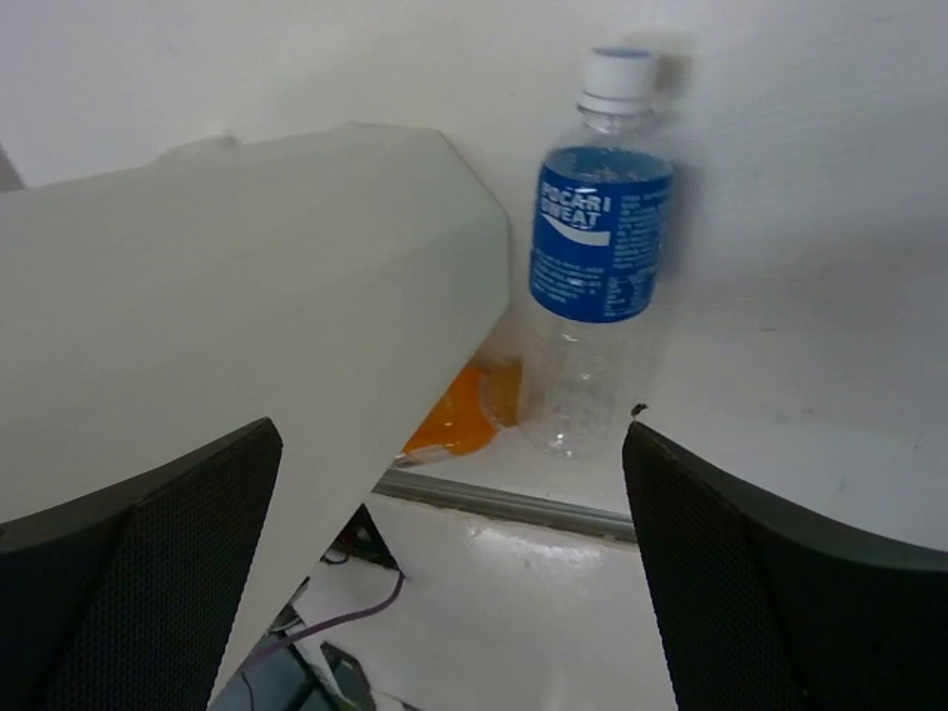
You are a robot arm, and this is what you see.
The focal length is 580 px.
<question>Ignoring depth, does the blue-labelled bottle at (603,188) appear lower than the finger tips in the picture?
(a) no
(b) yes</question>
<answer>(a) no</answer>
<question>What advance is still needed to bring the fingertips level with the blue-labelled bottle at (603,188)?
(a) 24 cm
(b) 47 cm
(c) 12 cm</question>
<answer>(c) 12 cm</answer>
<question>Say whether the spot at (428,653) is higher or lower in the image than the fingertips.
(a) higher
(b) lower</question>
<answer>(b) lower</answer>
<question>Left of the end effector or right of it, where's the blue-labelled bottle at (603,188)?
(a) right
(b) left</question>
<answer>(a) right</answer>
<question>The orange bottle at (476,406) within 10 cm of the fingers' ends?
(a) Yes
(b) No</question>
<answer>(b) No</answer>
